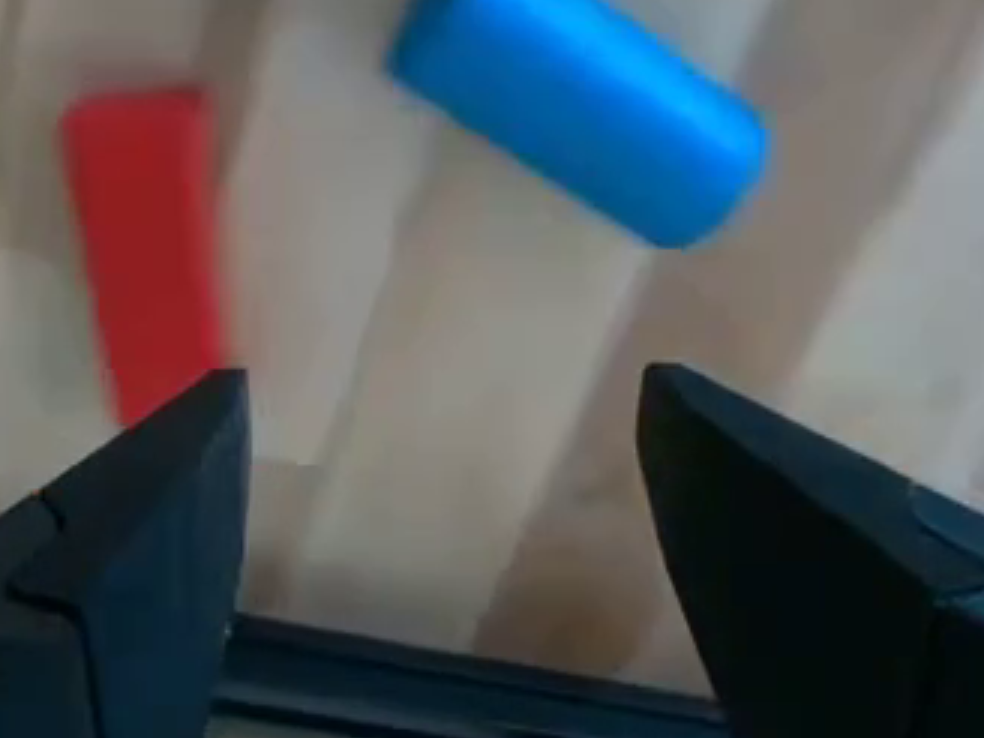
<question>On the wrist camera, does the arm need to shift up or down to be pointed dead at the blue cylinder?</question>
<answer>up</answer>
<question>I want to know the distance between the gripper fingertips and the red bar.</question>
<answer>~99 mm</answer>
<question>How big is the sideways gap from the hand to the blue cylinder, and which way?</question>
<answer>26 mm right</answer>
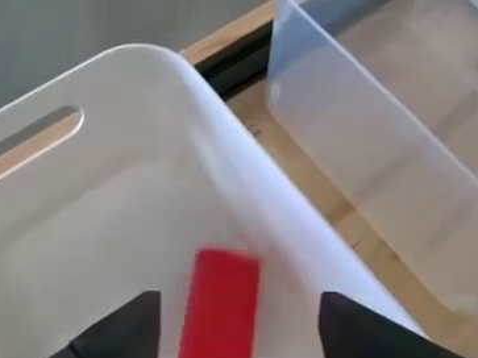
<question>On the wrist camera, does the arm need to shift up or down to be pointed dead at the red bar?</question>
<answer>down</answer>
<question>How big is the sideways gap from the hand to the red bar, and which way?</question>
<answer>8 mm left</answer>
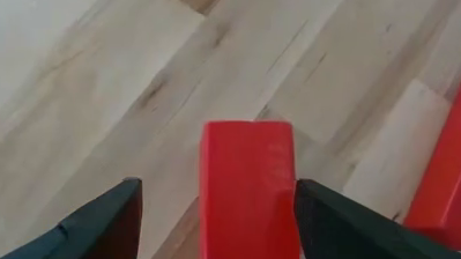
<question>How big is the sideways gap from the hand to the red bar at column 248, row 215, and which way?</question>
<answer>8 mm right</answer>
